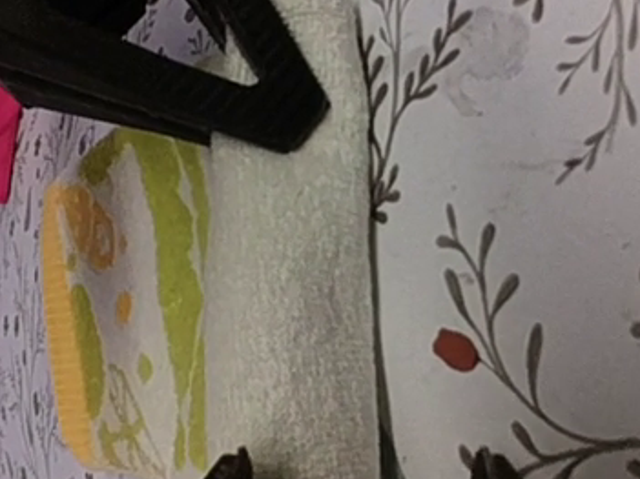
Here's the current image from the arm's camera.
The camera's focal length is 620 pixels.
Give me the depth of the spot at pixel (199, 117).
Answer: The camera sees the spot at pixel (199, 117) at a depth of 4.9 in.
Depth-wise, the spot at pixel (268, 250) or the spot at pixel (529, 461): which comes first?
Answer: Of the spot at pixel (268, 250) and the spot at pixel (529, 461), the lower depth value goes to the spot at pixel (529, 461).
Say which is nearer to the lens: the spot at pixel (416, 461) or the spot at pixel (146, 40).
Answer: Looking at the spot at pixel (416, 461) and the spot at pixel (146, 40), the camera sits closer to the spot at pixel (416, 461).
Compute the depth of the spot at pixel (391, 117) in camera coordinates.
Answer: The spot at pixel (391, 117) has a depth from the camera of 5.4 in.
